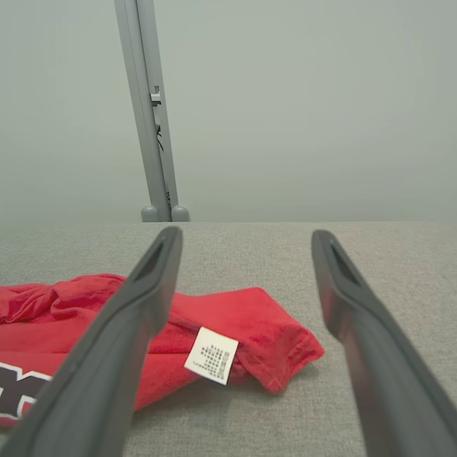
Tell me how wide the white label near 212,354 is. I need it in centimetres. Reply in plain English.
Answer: 2.5 cm, roughly.
